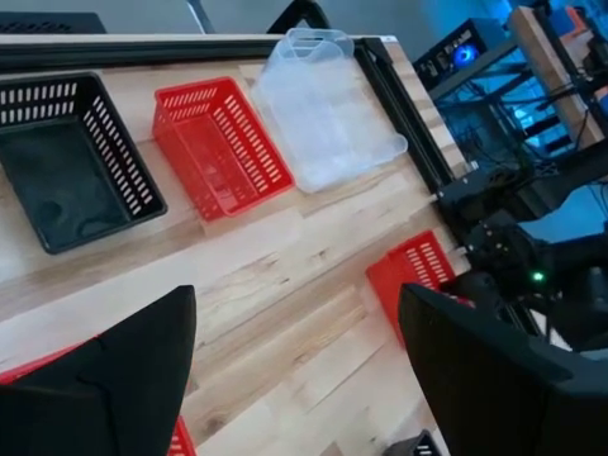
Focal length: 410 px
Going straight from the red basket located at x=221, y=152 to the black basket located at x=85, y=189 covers 6.9 inches.
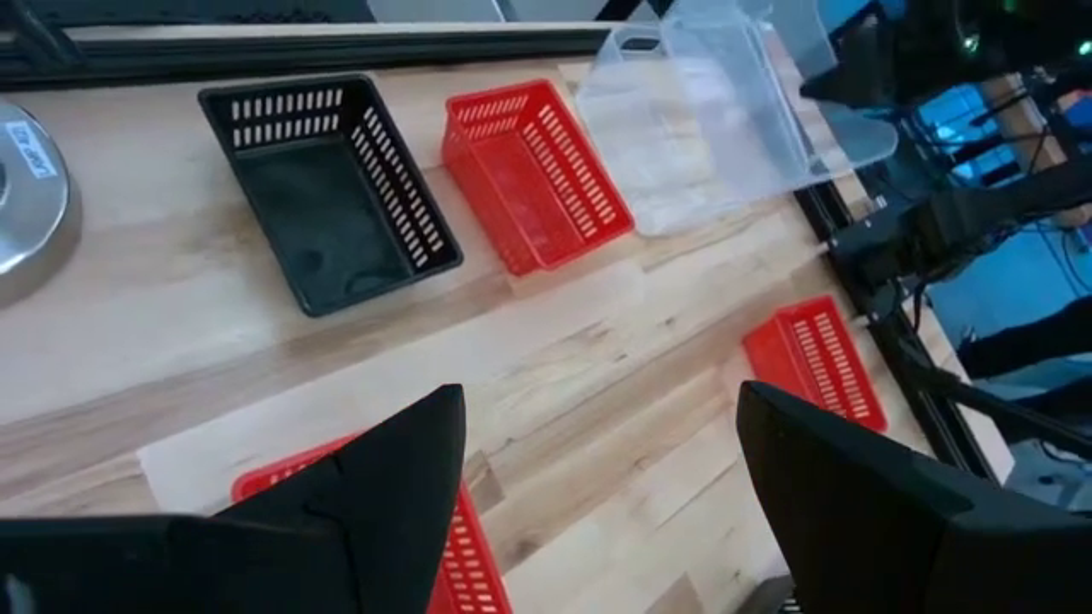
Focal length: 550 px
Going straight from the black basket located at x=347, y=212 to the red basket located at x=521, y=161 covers 6.8 inches.
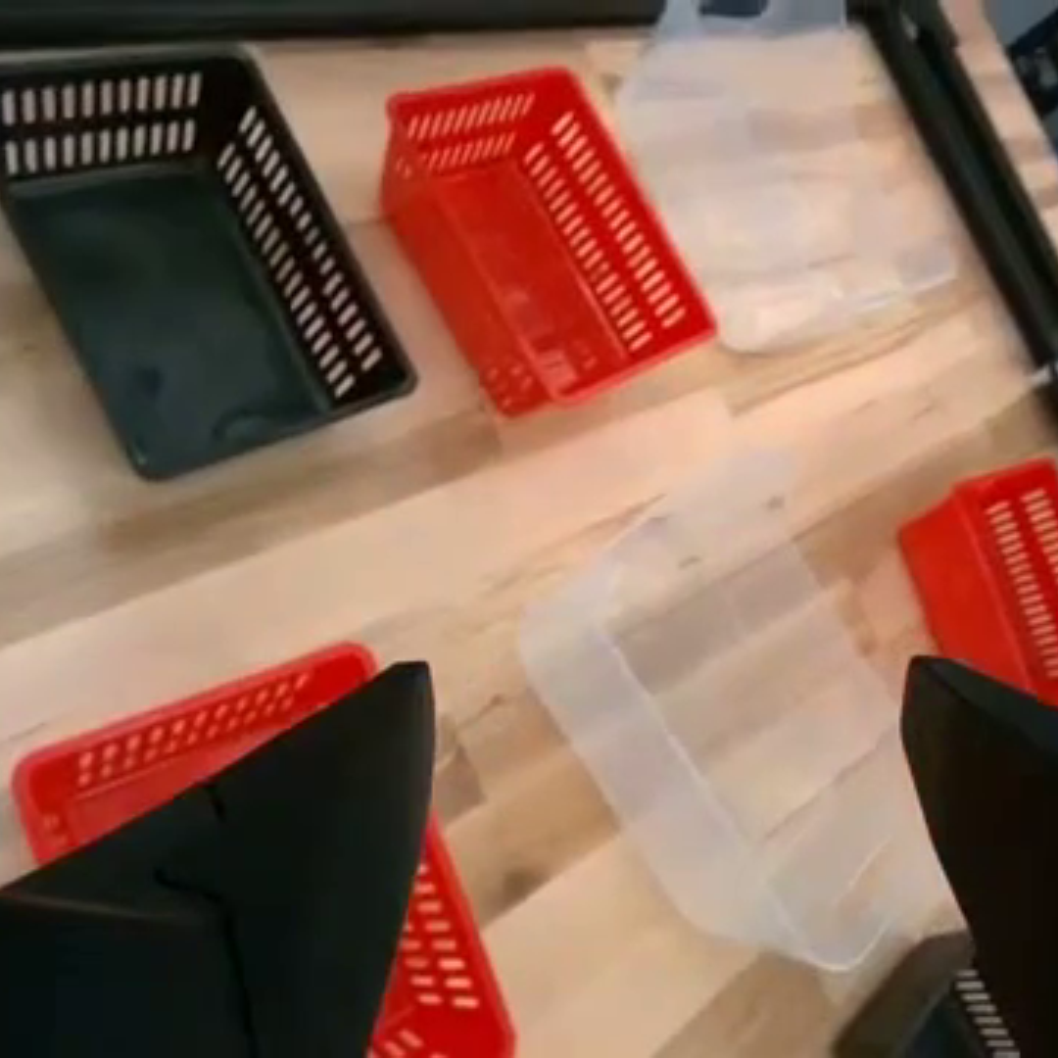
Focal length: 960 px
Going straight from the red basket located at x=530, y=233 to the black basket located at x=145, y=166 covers 7.3 inches.
